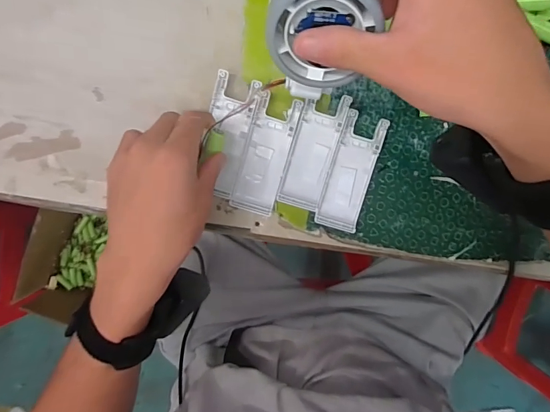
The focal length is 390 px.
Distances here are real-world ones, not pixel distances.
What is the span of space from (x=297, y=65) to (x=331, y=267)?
3.085 feet

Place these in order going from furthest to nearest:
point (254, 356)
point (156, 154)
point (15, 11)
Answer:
point (254, 356) > point (15, 11) > point (156, 154)

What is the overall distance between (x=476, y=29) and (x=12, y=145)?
14.97 inches

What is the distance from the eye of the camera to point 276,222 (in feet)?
1.211

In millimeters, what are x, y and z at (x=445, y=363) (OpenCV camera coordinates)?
(236, 217, 527)

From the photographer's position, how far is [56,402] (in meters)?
0.321

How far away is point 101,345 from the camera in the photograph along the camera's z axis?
11.34 inches

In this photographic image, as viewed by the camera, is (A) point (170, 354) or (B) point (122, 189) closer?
(B) point (122, 189)

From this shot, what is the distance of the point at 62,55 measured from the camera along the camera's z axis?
0.355 meters

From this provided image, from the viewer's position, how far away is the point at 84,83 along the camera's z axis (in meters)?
0.359

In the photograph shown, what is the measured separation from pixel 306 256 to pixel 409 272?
1.872 ft

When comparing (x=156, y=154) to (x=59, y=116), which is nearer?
(x=156, y=154)

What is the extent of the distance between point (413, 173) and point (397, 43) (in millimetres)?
206

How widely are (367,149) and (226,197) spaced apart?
0.445 feet

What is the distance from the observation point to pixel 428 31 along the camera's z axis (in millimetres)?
167

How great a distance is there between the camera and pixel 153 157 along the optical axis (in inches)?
10.45

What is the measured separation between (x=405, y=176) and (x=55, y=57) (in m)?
0.329

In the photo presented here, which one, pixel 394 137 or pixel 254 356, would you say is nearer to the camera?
pixel 394 137

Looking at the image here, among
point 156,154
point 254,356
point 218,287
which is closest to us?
point 156,154

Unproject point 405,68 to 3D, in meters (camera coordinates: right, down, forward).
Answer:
(0.060, -0.063, 0.176)

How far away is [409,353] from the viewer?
0.511 metres

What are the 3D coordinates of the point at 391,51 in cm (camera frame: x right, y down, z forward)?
(5.4, -7.0, 17.6)

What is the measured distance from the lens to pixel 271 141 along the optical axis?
0.356m
